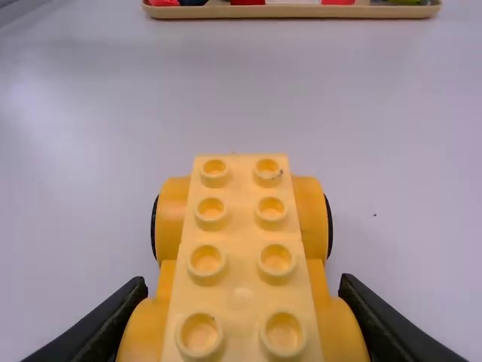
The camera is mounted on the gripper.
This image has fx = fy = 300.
Q1. Measure the gap from the fingertips to the studded yellow block seen at x=242, y=305.
A) 5.8 cm B) 3.0 cm
A1. B) 3.0 cm

